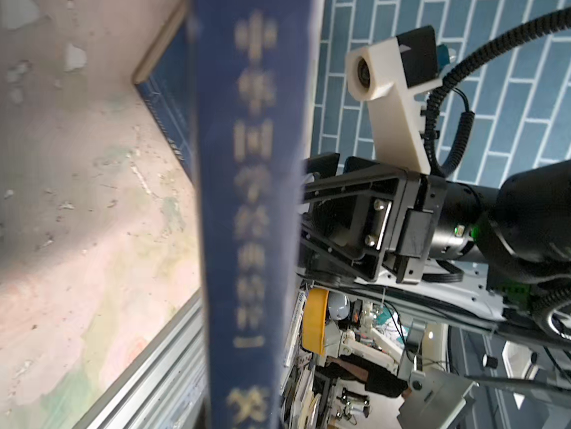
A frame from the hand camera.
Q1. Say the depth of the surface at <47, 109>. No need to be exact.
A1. Somewhere near 16 cm.

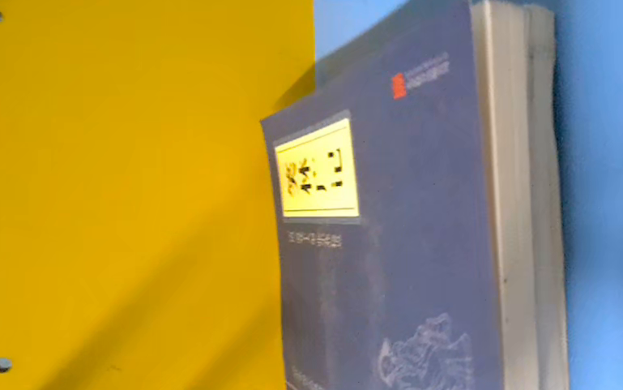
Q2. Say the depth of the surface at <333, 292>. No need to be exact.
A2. Somewhere near 22 cm.

